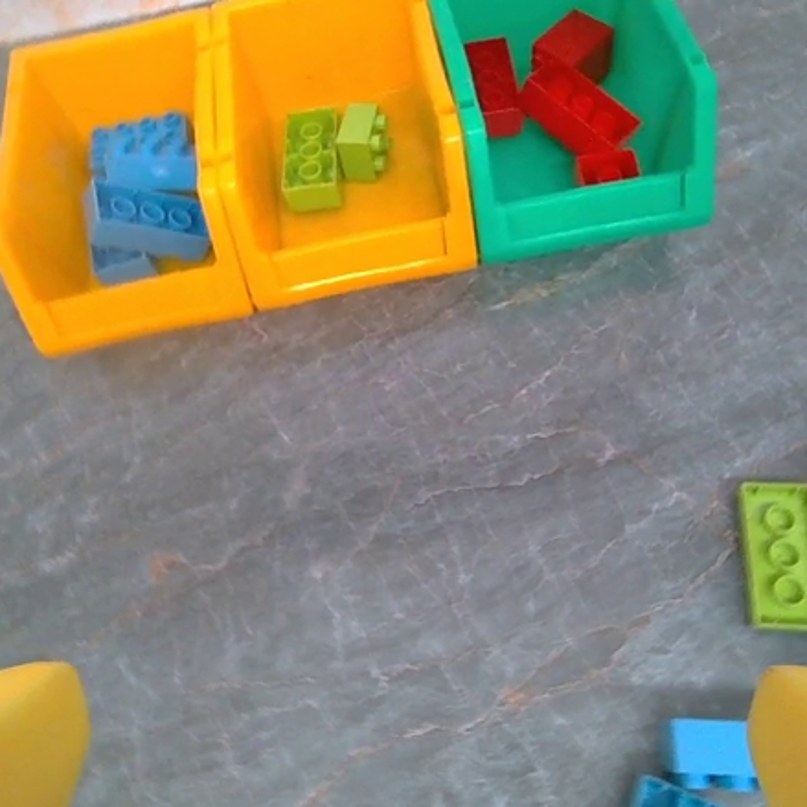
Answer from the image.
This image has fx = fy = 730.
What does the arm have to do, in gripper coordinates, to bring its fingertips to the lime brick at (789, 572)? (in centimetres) You'd move 16.2 centimetres right, 11.9 centimetres down and 18.8 centimetres forward.
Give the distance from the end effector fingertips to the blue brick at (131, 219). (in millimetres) I'd put it at 373 millimetres.
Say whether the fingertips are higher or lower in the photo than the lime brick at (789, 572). The fingertips are lower in the photo.
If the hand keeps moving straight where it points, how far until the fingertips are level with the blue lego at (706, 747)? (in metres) I'd say 0.124 metres.
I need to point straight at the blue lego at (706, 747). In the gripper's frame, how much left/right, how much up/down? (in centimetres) The alignment correction needed for the blue lego at (706, 747) in the gripper's frame is 11.0 centimetres right and 15.2 centimetres down.
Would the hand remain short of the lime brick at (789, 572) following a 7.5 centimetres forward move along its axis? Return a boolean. true
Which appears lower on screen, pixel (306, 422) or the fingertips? The fingertips are lower in the photo.
